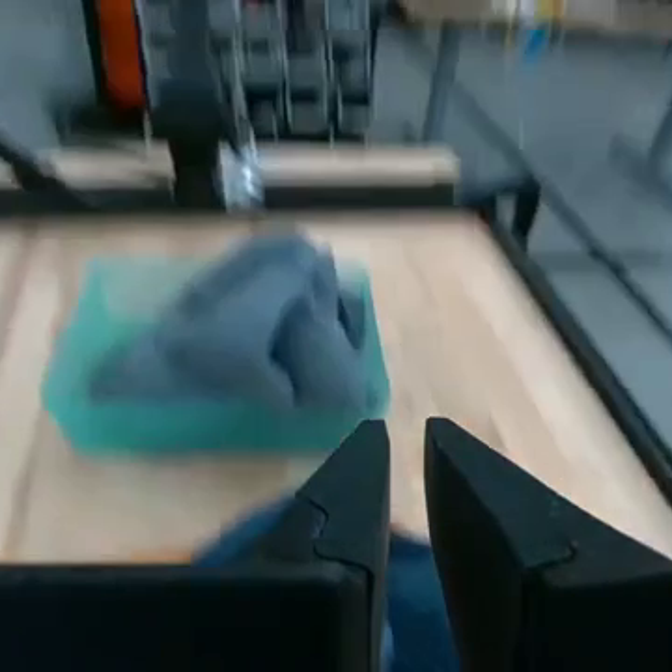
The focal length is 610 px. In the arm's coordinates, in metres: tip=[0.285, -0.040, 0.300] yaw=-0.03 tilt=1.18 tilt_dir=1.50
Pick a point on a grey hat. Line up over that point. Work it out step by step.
Grey hat: at (238, 336)
Spot straight below the gripper: below the image
Offset right in the image: about -0.065 m
Offset up in the image: about 0.246 m
Image right, in the arm's axes = (cos(yaw), sin(yaw)) = (cos(-0.03), sin(-0.03)) = (1.000, -0.030)
Image up, in the arm's axes = (-sin(yaw), cos(yaw)) = (0.030, 1.000)
Move = offset right * image right + offset up * image up = -0.065 * (1.000, -0.030) + 0.246 * (0.030, 1.000) = (-0.058, 0.248) m
New position = tip + move = (0.285, -0.040) + (-0.058, 0.248) = (0.227, 0.208) m
Distance to move = sqrt((-0.058)^2 + 0.248^2) = 0.255 m
Already lined up (within 0.02 m)? 0.255 >= 0.02, so no
